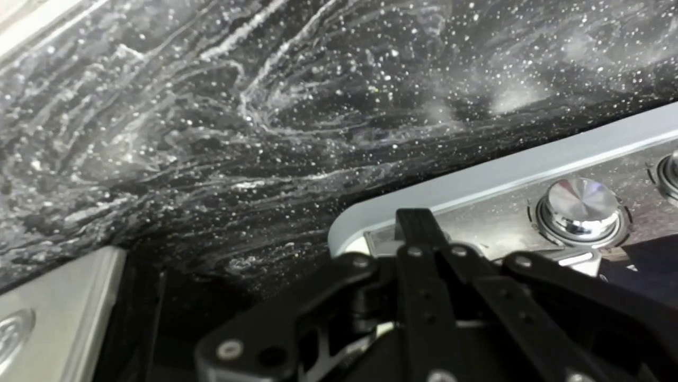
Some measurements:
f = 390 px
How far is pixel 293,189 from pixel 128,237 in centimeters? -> 8.7 centimetres
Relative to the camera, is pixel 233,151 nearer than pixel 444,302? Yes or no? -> no
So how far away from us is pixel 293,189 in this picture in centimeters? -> 19.8 centimetres
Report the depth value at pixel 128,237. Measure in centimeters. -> 19.7 centimetres
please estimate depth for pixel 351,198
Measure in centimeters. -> 21.0 centimetres
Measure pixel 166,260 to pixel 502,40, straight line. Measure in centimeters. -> 19.9 centimetres
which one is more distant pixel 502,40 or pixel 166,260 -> pixel 166,260
